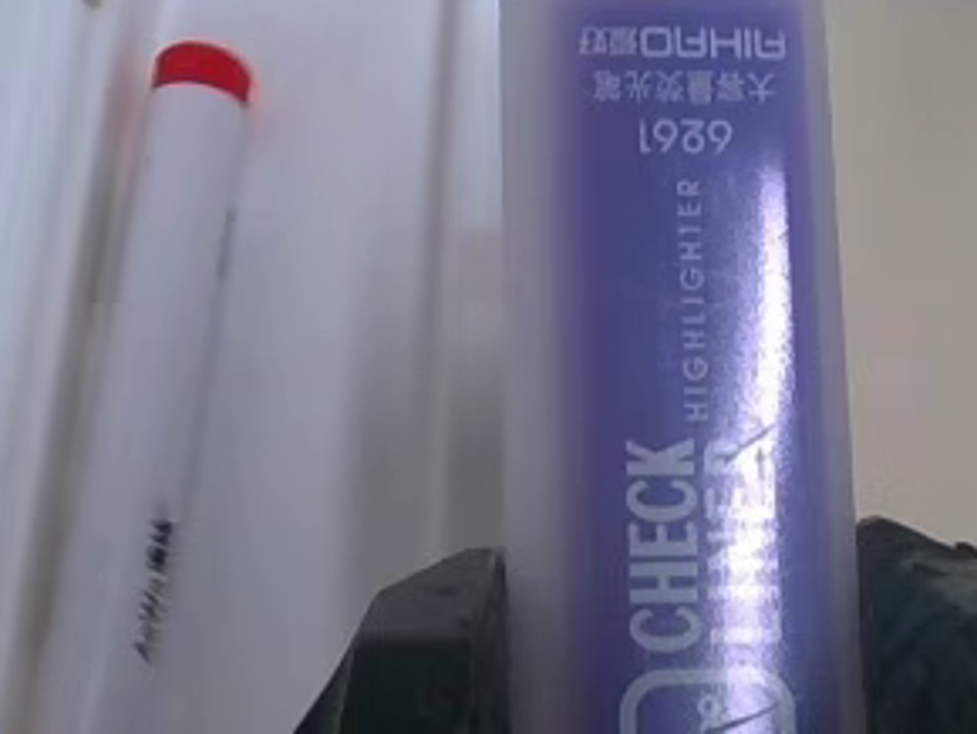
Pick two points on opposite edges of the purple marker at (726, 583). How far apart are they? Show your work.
True size ≈ 2.3 cm
Endpoints: (514, 589), (851, 580)
Apparent size = √((851 - 514)² + (589 - 580)²) = 337 px
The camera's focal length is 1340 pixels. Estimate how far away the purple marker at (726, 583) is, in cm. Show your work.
Distance = focal length × true size / apparent size = 1340 × 2.3 / 337 = 9.1 cm
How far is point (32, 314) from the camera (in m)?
0.17
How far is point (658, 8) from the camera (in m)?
0.10
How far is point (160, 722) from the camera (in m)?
0.16
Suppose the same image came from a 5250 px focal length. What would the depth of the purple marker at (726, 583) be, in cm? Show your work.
Distance = focal length × true size / apparent size = 5250 × 2.3 / 337 = 35.8 cm
